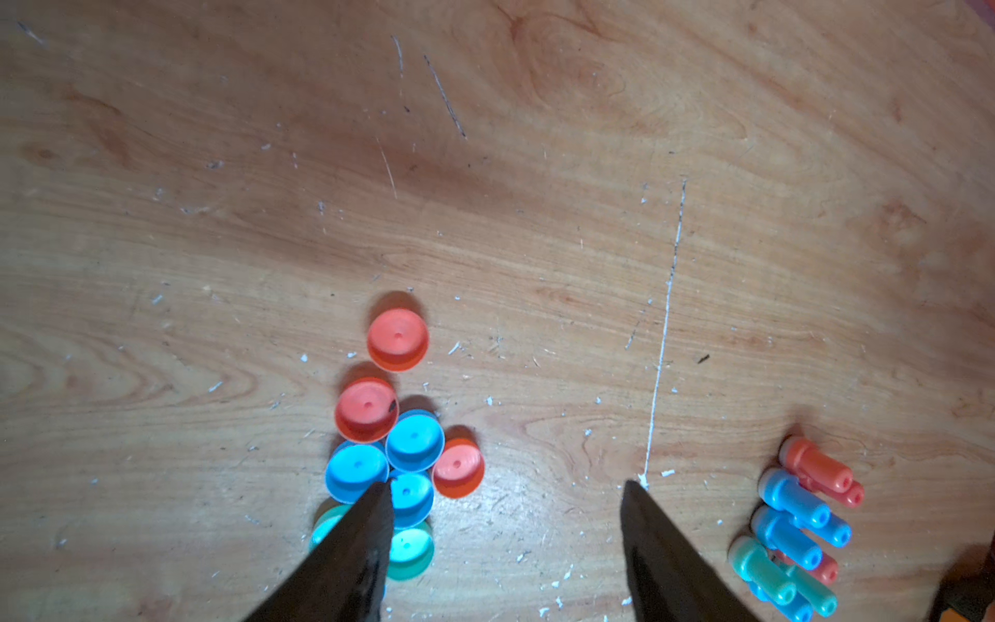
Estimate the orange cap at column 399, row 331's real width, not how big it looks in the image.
About 1.1 in

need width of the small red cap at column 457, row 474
About 1.0 in

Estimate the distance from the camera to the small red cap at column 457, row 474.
About 7.0 in

